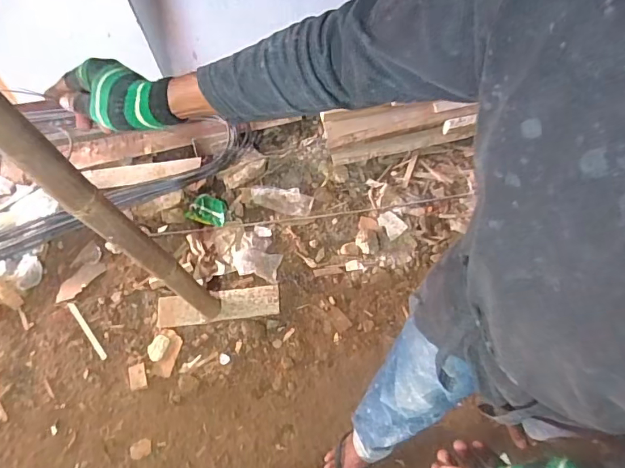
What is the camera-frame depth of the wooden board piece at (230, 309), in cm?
145.7
